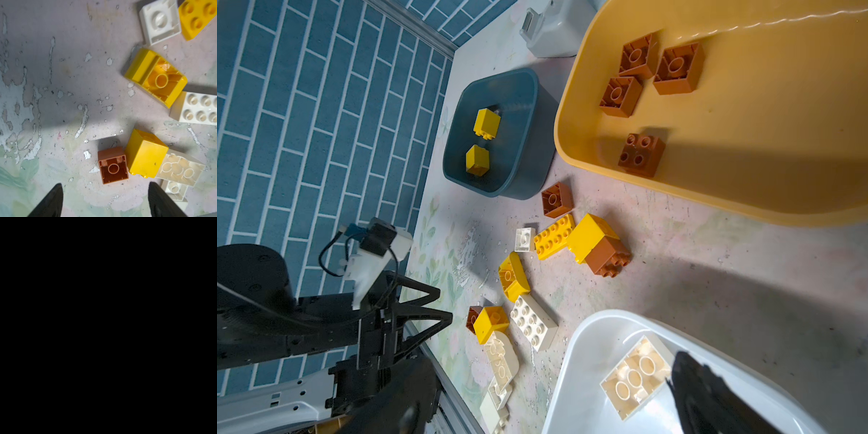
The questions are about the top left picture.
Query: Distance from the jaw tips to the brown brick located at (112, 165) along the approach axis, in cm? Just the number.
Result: 4.8
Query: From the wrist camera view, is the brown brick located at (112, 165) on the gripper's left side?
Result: no
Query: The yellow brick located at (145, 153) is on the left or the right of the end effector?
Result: right
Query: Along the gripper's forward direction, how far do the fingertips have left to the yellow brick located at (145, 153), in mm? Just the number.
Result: 40
